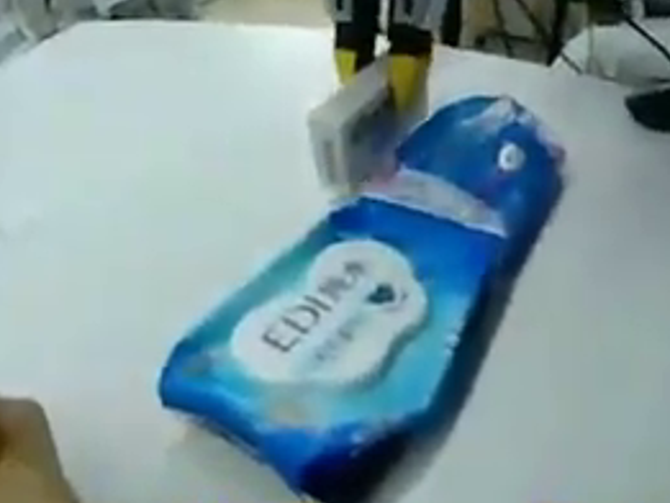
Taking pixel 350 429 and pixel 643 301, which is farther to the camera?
pixel 643 301

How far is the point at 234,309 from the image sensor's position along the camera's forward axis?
27.6 centimetres

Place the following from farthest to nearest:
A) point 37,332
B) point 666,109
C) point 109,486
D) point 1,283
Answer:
point 666,109, point 1,283, point 37,332, point 109,486

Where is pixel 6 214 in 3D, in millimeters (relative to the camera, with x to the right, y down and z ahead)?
(-320, -39, 453)

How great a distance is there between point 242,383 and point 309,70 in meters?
0.440

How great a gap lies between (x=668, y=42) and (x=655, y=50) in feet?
0.419

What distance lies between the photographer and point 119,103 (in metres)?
0.596

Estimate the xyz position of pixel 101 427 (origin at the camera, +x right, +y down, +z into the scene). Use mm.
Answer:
(-134, 95, 273)

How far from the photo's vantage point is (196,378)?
0.798ft

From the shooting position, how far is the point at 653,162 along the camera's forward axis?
40.5 centimetres

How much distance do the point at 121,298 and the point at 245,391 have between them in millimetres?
155

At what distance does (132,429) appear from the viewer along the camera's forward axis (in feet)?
0.888

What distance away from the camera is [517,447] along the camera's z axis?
23.8cm

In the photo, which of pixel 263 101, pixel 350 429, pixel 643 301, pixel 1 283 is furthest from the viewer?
pixel 263 101

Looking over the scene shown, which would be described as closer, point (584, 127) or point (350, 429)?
point (350, 429)

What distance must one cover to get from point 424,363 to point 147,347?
0.170 metres

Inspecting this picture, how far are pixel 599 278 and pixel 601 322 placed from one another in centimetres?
3.7

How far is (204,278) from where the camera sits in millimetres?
352

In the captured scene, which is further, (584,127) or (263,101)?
(263,101)

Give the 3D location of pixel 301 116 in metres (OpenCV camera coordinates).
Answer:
(-0.034, -0.128, 0.506)

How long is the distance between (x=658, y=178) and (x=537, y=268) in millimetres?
166

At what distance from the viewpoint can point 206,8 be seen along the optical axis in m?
3.609

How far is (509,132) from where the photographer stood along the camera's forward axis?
1.140 ft
